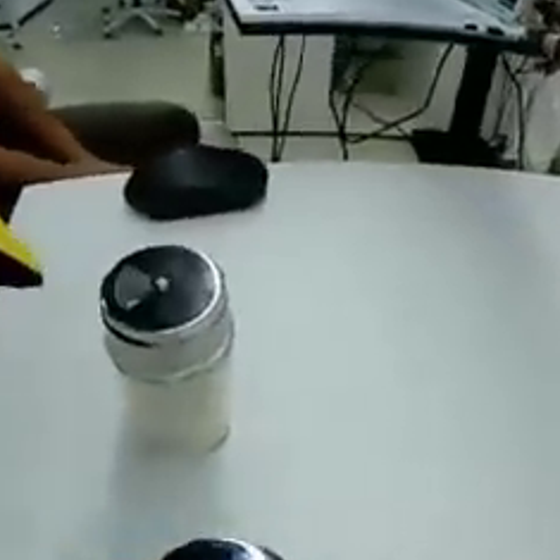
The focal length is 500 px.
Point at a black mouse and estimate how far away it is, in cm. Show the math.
Location: (191, 179)
Edge pixels: (124, 191), (265, 171)
Span in the image = sqrt((265 - 124)^2 + (191 - 171)^2) = 142 px
Physical span ≈ 10.2 cm
Depth = focal length * physical span / span in the image = 500 * 10.2 / 142 = 35.9 cm
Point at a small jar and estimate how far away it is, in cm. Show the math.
Location: (165, 310)
Edge pixels: (108, 349), (229, 349)
Span in the image = 229 - 108 = 121 px
Physical span ≈ 4.3 cm
Depth = focal length * physical span / span in the image = 500 * 4.3 / 121 = 17.8 cm
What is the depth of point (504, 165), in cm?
157.1
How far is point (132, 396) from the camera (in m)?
0.195
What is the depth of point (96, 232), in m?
0.331
